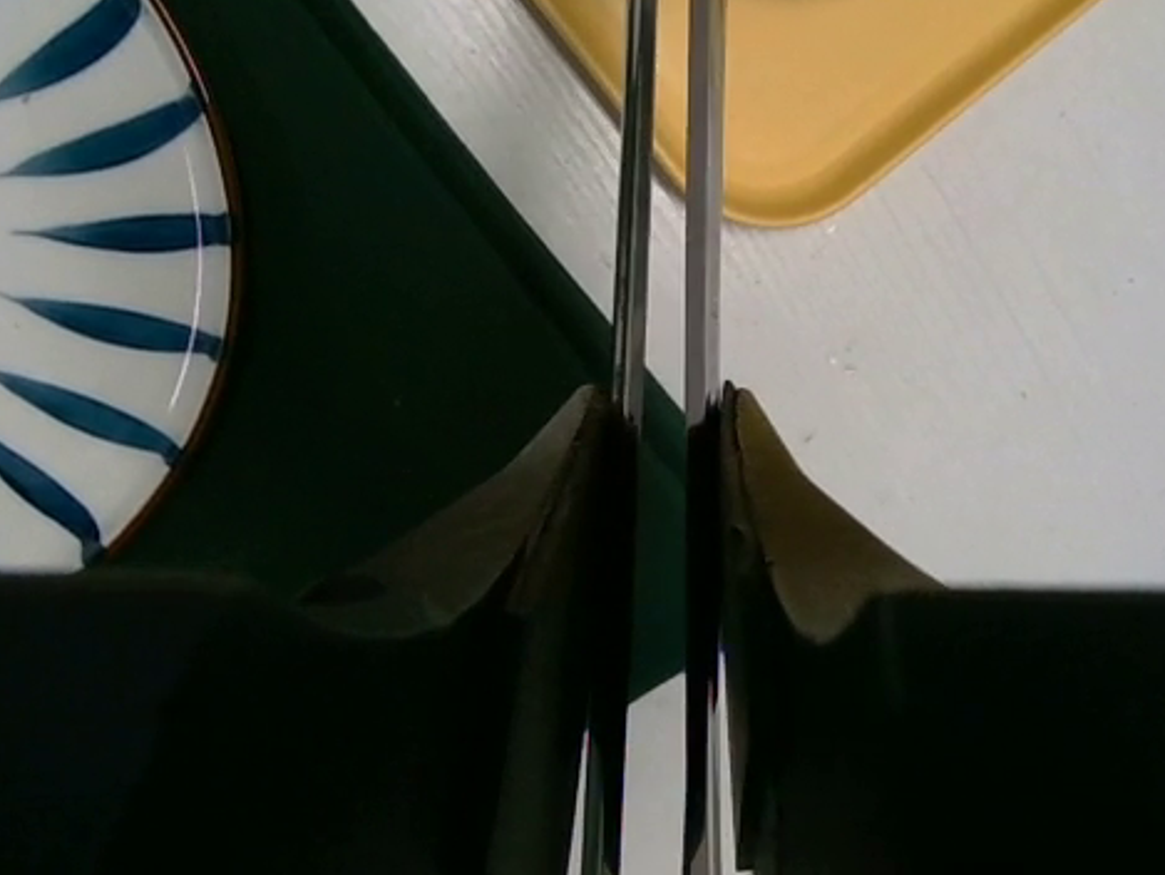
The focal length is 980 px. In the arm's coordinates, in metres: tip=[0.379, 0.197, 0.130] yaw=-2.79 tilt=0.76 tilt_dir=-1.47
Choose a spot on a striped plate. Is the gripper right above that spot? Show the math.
Striped plate: pixel (73, 274)
Where the gripper would land: (596, 311)
Offset right in the image ~ -0.117 m
Offset up in the image ~ 0.010 m
Image right, in the arm's axes = (cos(yaw), sin(yaw)) = (cos(-2.79), sin(-2.79)) = (-0.939, -0.344)
Image up, in the arm's axes = (-sin(yaw), cos(yaw)) = (0.344, -0.939)
Move = offset right * image right + offset up * image up = -0.117 * (-0.939, -0.344) + 0.010 * (0.344, -0.939) = (0.113, 0.031) m
Goal = tip + move = (0.379, 0.197) + (0.113, 0.031) = (0.492, 0.228) m
Distance to move = sqrt(0.113**2 + 0.031**2) = 0.117 m
Lined up (within 0.02 m)? 0.117 >= 0.02, so no
